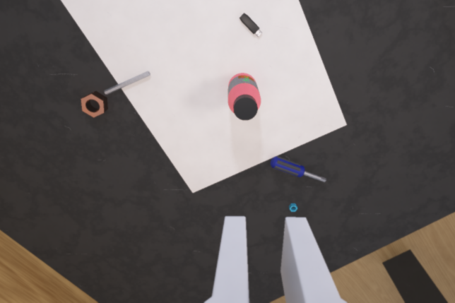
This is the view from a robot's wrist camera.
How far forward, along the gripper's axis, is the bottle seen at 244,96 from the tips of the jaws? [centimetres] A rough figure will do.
28 cm
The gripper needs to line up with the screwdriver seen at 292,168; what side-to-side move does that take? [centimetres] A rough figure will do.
right 8 cm
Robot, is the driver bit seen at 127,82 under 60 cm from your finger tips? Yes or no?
yes
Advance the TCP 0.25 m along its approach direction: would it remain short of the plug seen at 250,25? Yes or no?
yes
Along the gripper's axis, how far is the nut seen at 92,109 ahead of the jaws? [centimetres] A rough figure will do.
36 cm
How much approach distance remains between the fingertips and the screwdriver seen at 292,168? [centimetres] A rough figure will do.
36 cm
